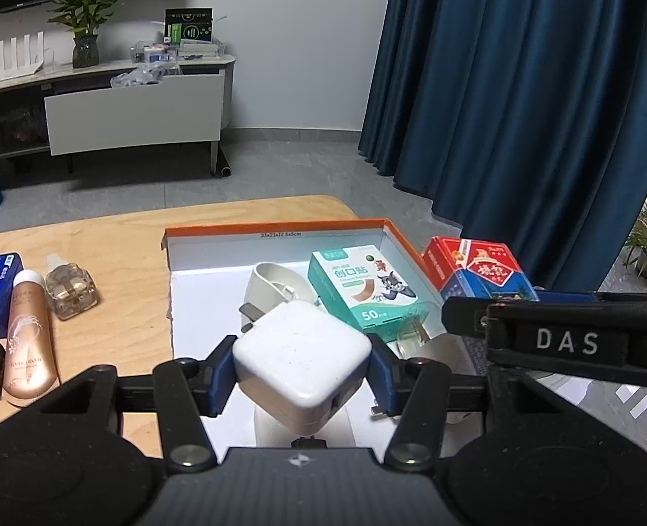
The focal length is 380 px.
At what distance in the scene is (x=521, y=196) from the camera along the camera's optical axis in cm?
104.1

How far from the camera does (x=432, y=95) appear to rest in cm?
124.8

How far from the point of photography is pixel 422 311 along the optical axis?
0.29m

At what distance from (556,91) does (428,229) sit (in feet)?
2.14

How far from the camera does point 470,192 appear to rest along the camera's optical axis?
1218 mm

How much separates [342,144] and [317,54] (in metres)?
0.48

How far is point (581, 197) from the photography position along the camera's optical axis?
2.702 feet

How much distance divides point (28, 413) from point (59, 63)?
163.4 cm

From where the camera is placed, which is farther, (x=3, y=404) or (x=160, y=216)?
(x=160, y=216)

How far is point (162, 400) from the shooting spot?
0.256 feet

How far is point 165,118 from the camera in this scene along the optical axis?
3.423 ft

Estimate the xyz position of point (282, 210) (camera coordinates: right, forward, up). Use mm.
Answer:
(-51, 458, 65)

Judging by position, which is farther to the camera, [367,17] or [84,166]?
[367,17]

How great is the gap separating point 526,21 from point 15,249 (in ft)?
4.25

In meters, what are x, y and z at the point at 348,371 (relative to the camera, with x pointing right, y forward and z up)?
(0.008, 0.118, -0.035)

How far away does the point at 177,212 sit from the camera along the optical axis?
416mm

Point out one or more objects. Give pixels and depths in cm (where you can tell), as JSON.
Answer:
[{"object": "wooden table", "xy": [113, 237], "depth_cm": 35.9}, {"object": "white charger", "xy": [303, 357], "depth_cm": 12.1}, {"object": "small glass bottle", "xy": [70, 292]}, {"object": "rose-gold tube", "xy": [28, 342], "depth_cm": 21.0}, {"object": "teal plaster box", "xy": [363, 289], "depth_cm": 30.7}, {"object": "shallow orange-edged box", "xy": [273, 232], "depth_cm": 34.2}]

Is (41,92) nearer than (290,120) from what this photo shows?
Yes
